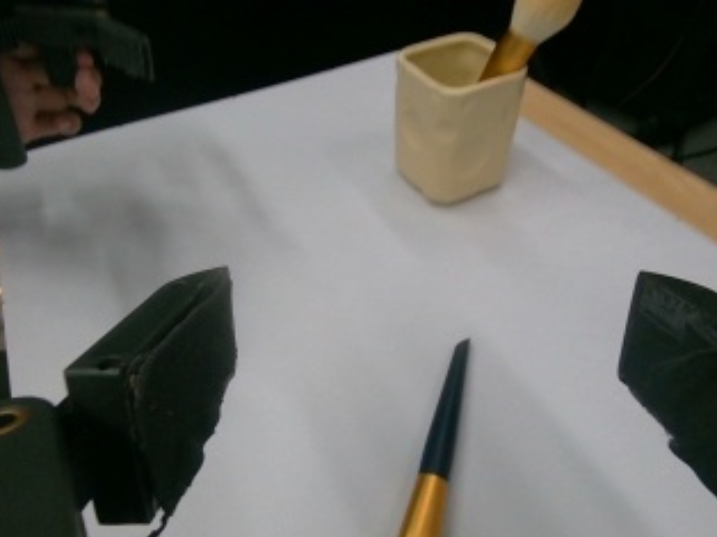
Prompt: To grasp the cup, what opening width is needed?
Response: roughly 9.6 cm

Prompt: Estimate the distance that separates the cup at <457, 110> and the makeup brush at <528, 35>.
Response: roughly 6.9 cm

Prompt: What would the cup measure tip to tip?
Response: Looks like 13.7 cm.

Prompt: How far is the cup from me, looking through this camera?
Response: I'd say 35.6 cm.

